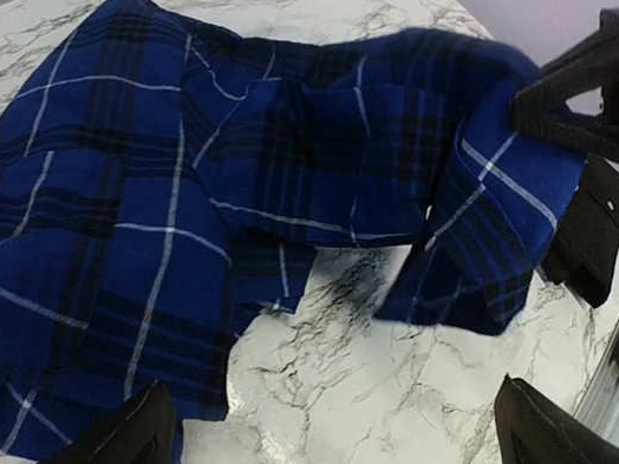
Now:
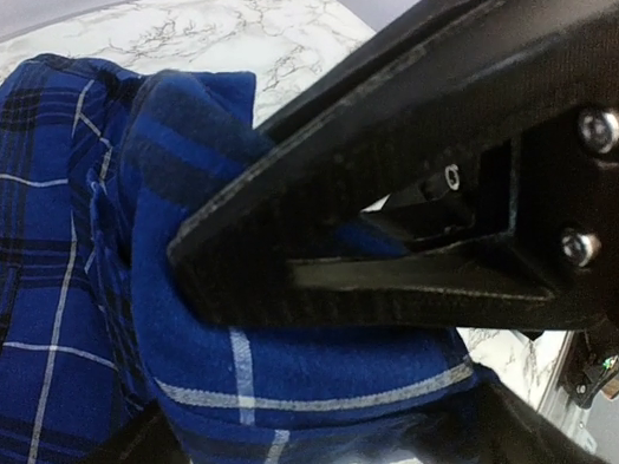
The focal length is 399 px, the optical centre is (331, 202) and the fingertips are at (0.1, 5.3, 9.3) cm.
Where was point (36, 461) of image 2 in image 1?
[143, 346]
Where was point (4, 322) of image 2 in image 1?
[113, 206]
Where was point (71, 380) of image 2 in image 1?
[187, 262]
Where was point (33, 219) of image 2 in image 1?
[141, 116]
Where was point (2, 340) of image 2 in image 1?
[114, 222]
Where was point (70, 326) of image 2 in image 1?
[185, 211]
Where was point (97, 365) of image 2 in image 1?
[213, 251]
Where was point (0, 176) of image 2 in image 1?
[107, 77]
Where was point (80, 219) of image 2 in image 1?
[189, 122]
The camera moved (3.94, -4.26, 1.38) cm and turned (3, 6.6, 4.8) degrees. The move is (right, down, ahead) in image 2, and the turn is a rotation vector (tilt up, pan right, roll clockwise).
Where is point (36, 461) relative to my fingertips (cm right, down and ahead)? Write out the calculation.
Match in image 1: (143, 346)
Lens distortion: too large to triangulate
Estimated depth ≈ 12.5 cm
Right of the camera ≈ -14.0 cm
Down from the camera ≈ 12.3 cm
Offset = (right, down, depth) - fingertips = (-14.0, 12.3, 12.5) - (0.1, 5.3, 9.3) = (-14.1, 7.0, 3.2) cm
Between the fingers? no
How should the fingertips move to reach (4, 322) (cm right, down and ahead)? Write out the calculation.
Match in image 1: (113, 206)
Lens distortion: too large to triangulate
Estimated depth ≈ 15.4 cm
Right of the camera ≈ -17.2 cm
Down from the camera ≈ 6.3 cm
Offset = (right, down, depth) - fingertips = (-17.2, 6.3, 15.4) - (0.1, 5.3, 9.3) = (-17.3, 1.0, 6.1) cm
Between the fingers? no
